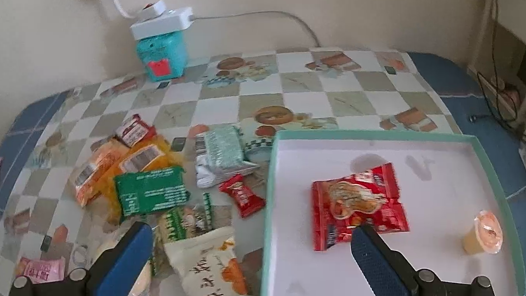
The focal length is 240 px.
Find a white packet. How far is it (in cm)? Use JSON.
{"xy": [214, 276], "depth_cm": 17.4}
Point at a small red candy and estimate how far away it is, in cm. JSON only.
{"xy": [242, 194], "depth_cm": 23.3}
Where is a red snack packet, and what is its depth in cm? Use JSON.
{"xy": [358, 206], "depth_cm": 18.4}
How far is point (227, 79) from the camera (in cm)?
40.0
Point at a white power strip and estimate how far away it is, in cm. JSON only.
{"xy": [161, 24], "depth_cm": 34.9}
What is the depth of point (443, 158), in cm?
23.9
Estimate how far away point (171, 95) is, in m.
0.390
